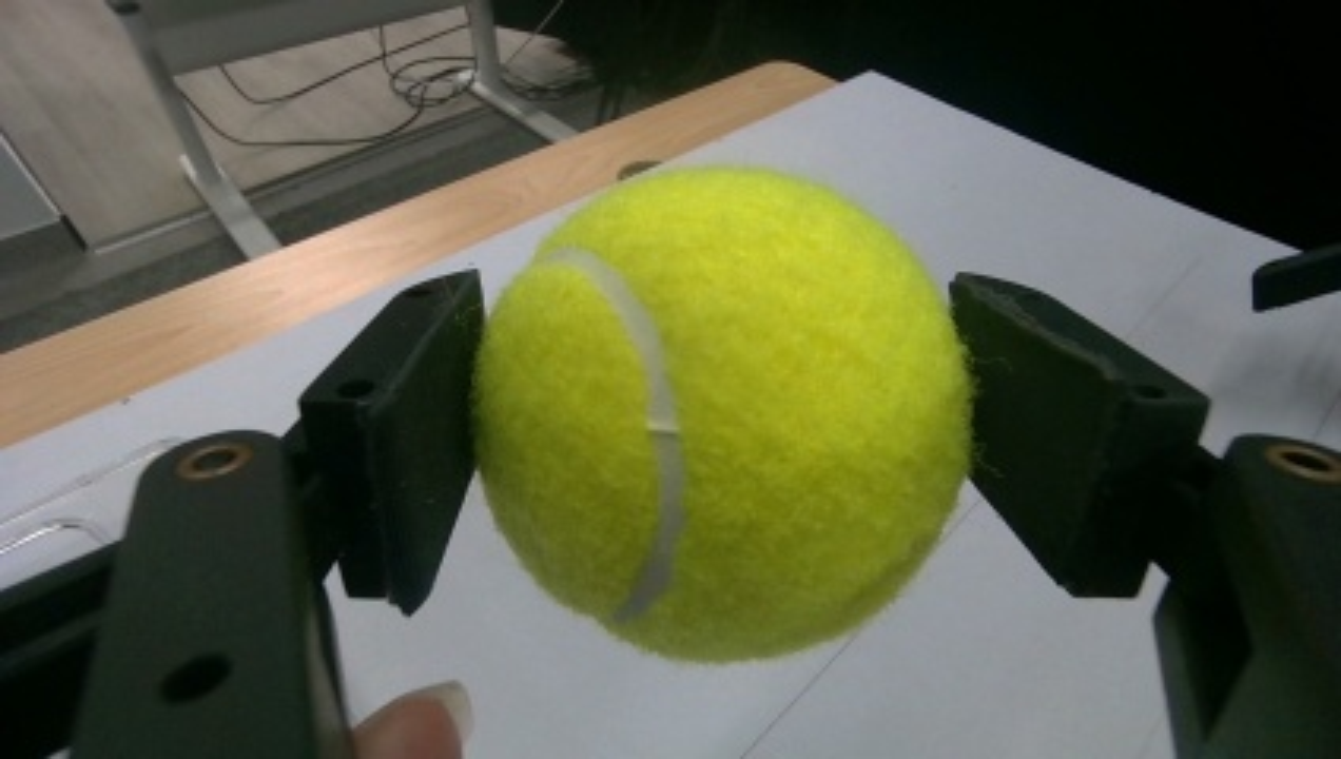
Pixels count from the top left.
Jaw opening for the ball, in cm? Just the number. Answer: 6.8
